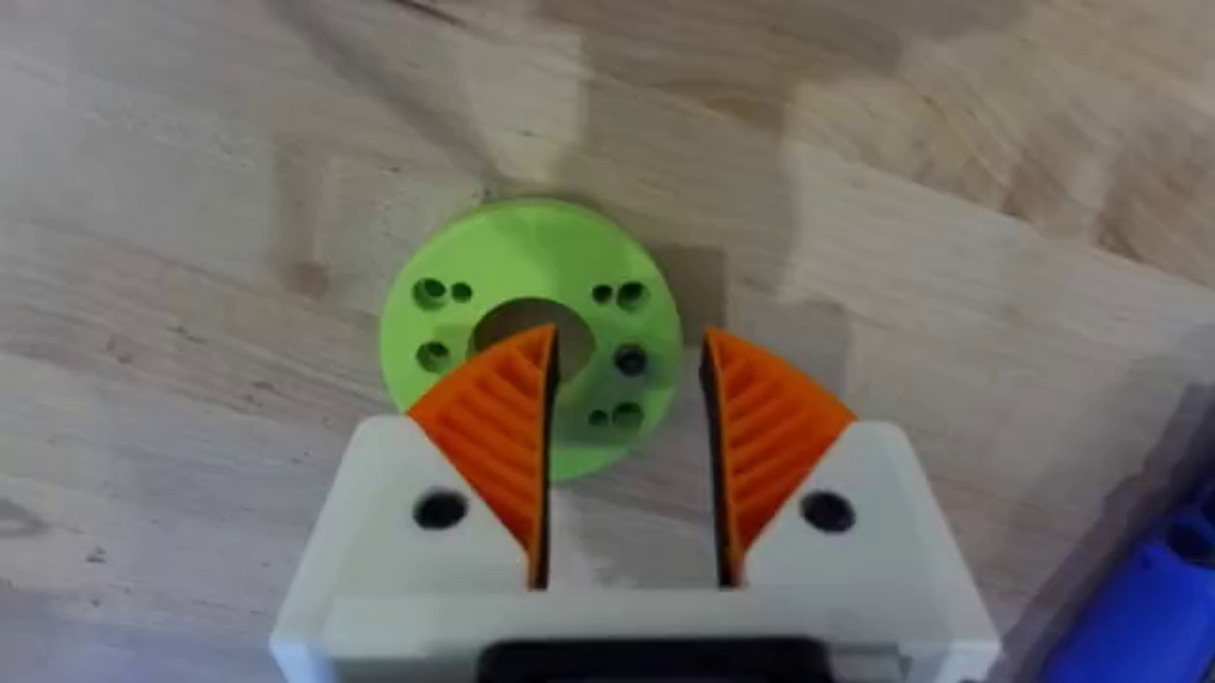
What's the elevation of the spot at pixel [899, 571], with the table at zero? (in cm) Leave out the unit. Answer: 15.1
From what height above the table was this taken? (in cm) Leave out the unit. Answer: 22.6
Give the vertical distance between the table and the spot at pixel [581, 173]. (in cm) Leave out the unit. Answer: 0.0
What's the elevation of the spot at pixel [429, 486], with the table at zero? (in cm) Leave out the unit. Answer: 12.3
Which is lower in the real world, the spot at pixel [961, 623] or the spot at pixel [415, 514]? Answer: spot at pixel [415, 514]
